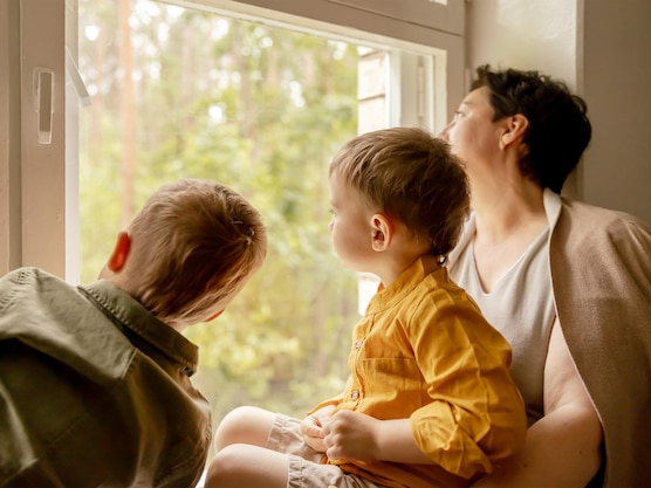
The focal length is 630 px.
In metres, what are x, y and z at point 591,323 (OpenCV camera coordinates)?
(0.47, 0.14, 1.14)

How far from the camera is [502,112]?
140cm

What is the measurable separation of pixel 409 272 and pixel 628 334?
43cm

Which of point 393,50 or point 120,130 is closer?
point 393,50

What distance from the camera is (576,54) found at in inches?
58.8

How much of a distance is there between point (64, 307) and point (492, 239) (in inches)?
35.7

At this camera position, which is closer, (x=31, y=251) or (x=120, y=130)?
(x=31, y=251)

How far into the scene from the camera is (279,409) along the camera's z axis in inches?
96.3

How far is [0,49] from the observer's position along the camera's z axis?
995mm

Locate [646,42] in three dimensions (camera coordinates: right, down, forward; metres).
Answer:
(0.83, -0.52, 1.65)

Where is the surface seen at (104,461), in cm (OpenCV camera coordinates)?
(-28, 27, 79)

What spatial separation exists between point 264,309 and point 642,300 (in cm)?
168

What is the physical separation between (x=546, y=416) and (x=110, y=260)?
0.77 meters

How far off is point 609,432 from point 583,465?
0.24 feet

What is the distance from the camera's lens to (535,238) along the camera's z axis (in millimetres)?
1291

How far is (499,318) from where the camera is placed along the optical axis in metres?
1.24

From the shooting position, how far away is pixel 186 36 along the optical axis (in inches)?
94.0

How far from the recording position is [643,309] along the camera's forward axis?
1.17 metres

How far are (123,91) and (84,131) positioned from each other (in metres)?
0.76

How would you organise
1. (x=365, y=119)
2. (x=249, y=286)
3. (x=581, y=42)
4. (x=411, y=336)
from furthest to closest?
(x=249, y=286) → (x=365, y=119) → (x=581, y=42) → (x=411, y=336)

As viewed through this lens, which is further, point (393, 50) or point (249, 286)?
point (249, 286)

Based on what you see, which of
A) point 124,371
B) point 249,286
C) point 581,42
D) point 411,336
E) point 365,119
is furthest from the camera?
point 249,286

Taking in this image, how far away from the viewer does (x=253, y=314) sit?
102 inches
